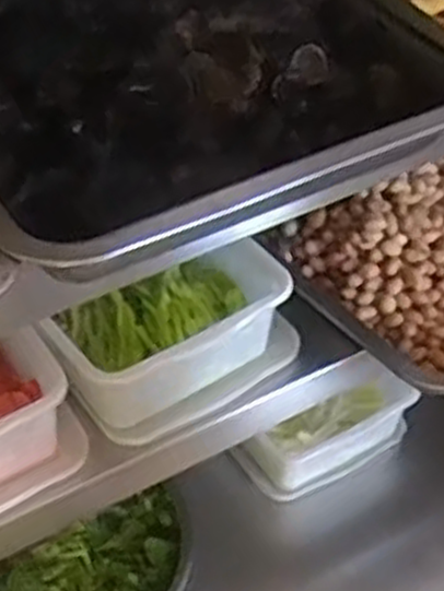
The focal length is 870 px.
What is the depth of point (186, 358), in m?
0.617
